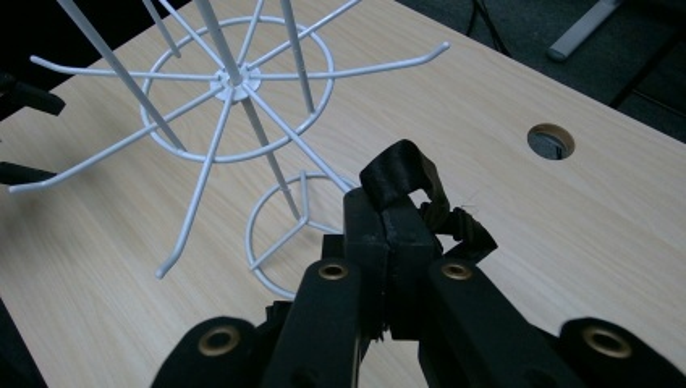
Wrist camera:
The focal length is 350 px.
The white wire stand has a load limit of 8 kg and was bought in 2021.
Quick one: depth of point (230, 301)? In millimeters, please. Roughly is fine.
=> The depth is 333mm.
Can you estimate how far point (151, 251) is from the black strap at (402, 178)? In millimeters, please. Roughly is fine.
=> Around 350mm, point to point.
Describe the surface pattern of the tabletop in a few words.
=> Pale wood grain
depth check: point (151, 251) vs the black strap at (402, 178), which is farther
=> It would be point (151, 251).
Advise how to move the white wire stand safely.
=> Hold it by its central pole and keep it upright so the projecting arms don't catch on anything.
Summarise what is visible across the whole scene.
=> A black gripper reaches over a light wooden table, with a piece of black fabric strap at its jaws. A white wire stand with arms spreading from a central pole stands on the table. The tabletop has a round hole in it, and a dark floor shows beyond the edge.
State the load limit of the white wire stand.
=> The white wire stand has a load limit of 8 kg.
